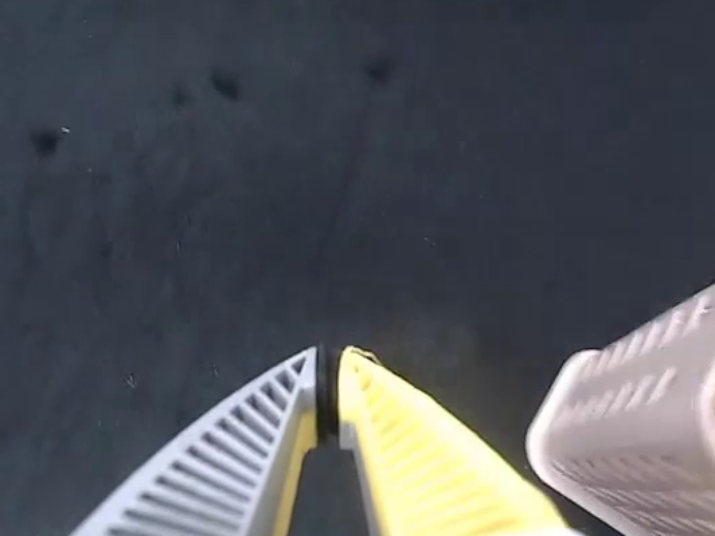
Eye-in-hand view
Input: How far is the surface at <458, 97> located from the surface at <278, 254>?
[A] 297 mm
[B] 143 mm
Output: [B] 143 mm
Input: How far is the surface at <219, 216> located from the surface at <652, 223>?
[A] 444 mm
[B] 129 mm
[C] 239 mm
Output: [C] 239 mm
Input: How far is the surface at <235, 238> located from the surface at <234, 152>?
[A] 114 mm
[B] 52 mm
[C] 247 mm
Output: [B] 52 mm
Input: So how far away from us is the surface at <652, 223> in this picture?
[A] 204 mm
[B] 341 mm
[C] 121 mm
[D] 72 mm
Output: [B] 341 mm
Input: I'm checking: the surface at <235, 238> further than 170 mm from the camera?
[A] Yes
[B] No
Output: [A] Yes
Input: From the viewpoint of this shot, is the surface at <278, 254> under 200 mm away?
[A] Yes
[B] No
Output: [B] No
